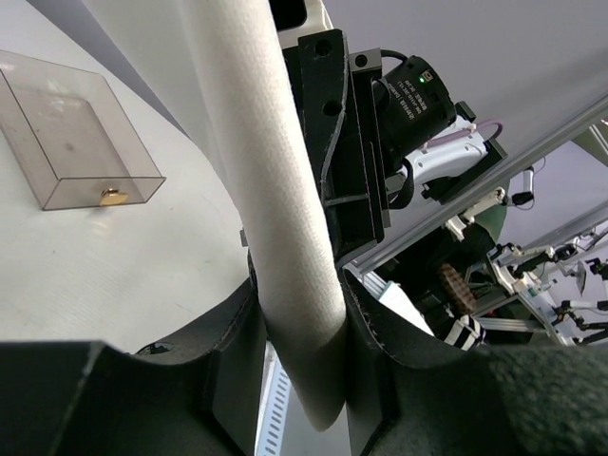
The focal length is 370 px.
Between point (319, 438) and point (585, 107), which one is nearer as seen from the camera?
point (319, 438)

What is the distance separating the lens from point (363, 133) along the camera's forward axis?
19.8 cm

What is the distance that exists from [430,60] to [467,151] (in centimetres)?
37.8

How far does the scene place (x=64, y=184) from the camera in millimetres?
461

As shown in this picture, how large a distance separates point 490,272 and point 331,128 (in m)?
2.627

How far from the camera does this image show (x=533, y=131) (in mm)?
787

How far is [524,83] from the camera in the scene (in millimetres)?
735

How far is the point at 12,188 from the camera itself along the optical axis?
1.523 ft

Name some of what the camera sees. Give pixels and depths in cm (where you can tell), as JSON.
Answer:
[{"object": "clear plastic tray", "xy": [76, 133]}, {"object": "paper napkin", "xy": [285, 190], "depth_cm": 8.8}]

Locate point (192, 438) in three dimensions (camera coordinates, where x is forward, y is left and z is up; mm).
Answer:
(37, 12, -21)

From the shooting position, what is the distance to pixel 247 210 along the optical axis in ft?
0.294

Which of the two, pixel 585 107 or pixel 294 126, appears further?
pixel 585 107

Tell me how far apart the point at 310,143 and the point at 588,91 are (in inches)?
33.25

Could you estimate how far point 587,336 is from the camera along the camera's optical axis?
2807 millimetres

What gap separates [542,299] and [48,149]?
3437 mm

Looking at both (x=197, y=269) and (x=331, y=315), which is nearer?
(x=331, y=315)

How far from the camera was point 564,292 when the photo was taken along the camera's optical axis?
307.2cm

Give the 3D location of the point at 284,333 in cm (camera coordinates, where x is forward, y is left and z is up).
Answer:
(10.0, 0.6, -2.7)
